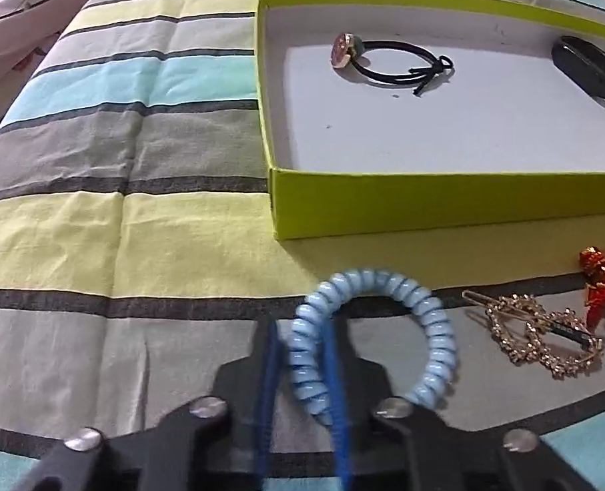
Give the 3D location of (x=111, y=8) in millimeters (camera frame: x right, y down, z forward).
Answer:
(-149, -181, 254)

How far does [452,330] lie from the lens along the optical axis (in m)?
0.13

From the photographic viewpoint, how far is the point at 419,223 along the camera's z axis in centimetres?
14.6

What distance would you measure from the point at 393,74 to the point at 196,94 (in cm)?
10.4

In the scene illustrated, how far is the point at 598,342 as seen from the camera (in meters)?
0.12

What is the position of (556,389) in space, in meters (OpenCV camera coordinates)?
(0.089, 0.052, 0.118)

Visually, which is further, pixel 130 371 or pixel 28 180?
pixel 28 180

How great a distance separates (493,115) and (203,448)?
198 mm

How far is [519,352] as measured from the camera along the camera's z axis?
126 millimetres

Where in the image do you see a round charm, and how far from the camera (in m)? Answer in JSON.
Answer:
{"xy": [389, 66], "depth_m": 0.206}

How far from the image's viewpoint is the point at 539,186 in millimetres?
131

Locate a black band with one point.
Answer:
(593, 70)

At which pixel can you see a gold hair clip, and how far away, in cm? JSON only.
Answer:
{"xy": [536, 336], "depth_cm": 12.8}

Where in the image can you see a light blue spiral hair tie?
(433, 316)

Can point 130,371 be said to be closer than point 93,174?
Yes

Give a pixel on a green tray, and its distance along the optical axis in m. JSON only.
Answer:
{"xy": [496, 206], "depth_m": 0.141}

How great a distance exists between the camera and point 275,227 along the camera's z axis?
0.464 feet

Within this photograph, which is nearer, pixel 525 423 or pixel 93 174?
pixel 525 423

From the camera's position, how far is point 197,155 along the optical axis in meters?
0.17

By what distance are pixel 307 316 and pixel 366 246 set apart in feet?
0.12

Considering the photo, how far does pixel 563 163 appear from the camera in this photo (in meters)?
0.17

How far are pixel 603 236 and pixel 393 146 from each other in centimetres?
10.9
